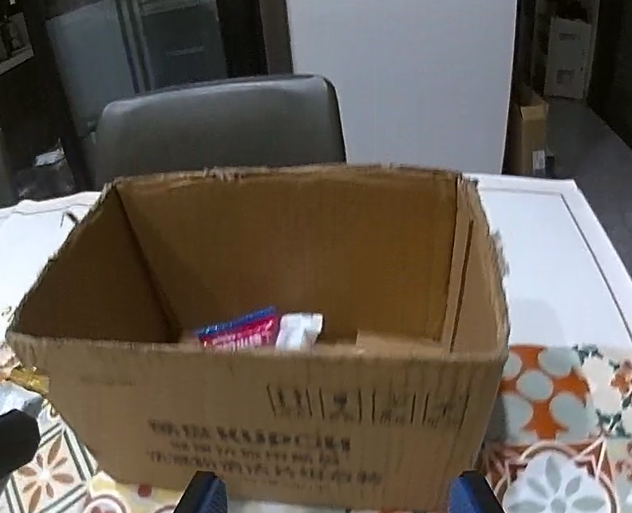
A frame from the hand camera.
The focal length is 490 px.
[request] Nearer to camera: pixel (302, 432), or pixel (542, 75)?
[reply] pixel (302, 432)
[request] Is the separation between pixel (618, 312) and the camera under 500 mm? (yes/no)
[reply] Yes
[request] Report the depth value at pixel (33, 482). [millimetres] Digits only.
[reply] 296
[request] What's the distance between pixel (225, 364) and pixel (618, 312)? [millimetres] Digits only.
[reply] 365
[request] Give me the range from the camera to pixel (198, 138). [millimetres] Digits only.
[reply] 665
